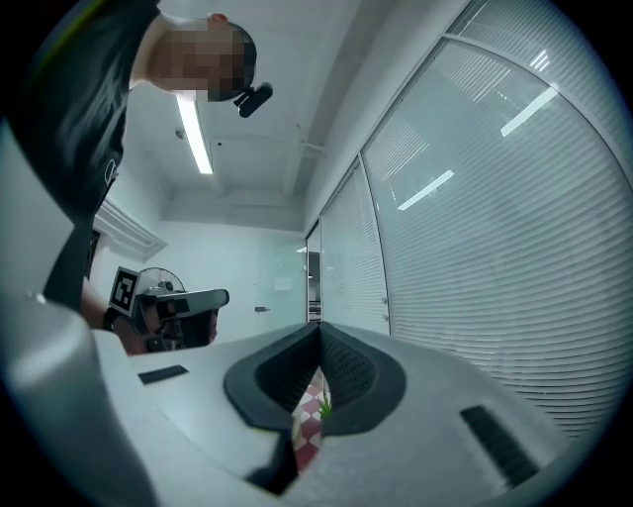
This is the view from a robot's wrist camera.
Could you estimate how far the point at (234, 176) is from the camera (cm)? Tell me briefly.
247 cm from the camera.
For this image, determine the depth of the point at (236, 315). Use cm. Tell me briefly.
Around 214 cm.
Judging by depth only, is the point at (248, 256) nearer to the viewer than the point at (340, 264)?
no
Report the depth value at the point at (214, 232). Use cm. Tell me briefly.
About 244 cm from the camera.
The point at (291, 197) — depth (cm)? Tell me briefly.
Estimated at 310 cm.
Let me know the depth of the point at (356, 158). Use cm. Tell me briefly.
115 cm or so.
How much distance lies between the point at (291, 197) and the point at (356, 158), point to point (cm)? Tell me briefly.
Close to 217 cm.
